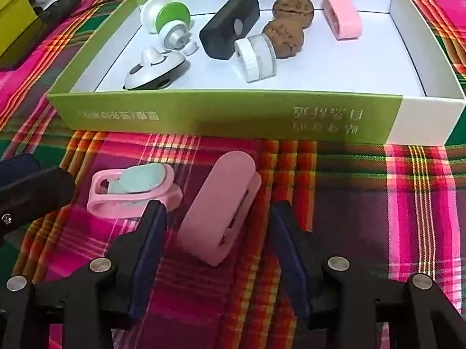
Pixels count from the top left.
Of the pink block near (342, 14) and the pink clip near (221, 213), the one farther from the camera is the pink block.
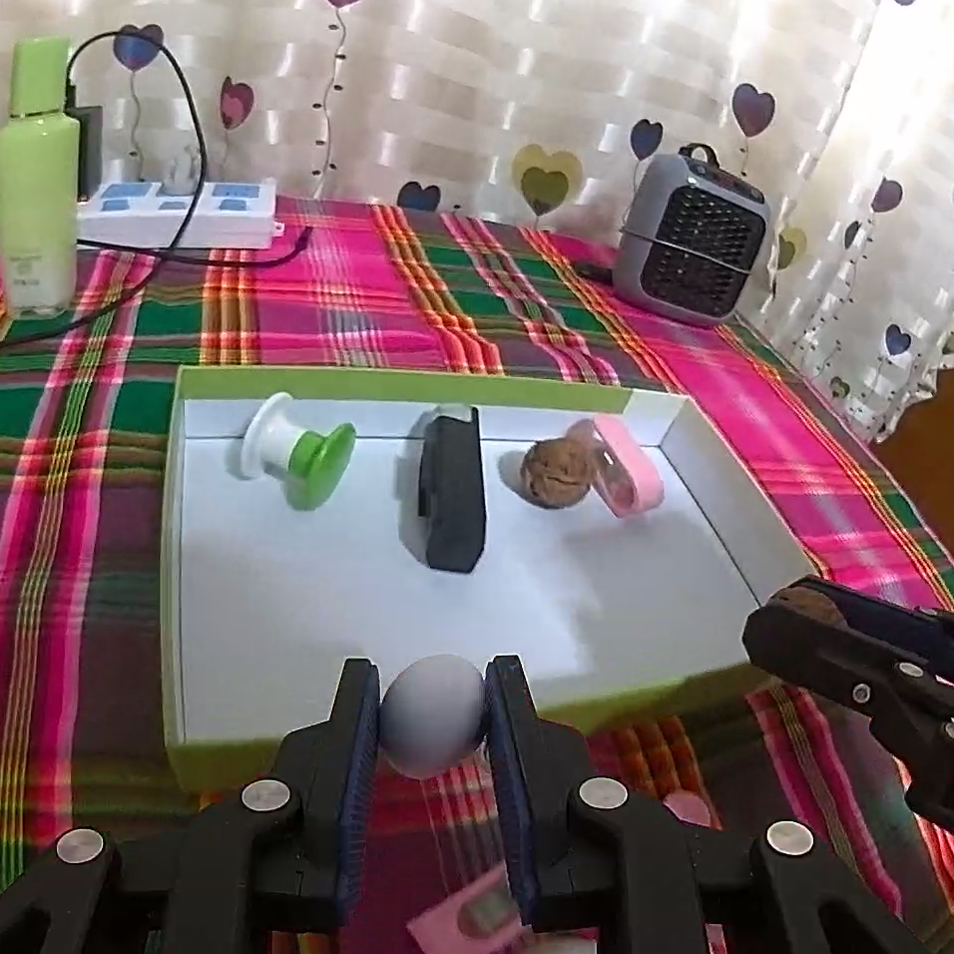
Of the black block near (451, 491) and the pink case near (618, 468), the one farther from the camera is the pink case.
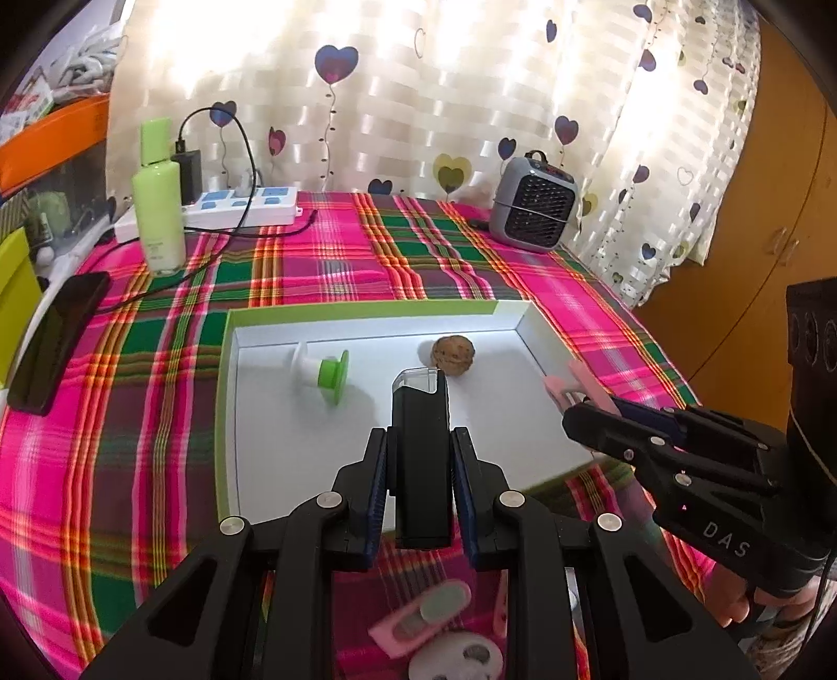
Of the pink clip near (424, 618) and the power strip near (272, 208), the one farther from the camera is the power strip.
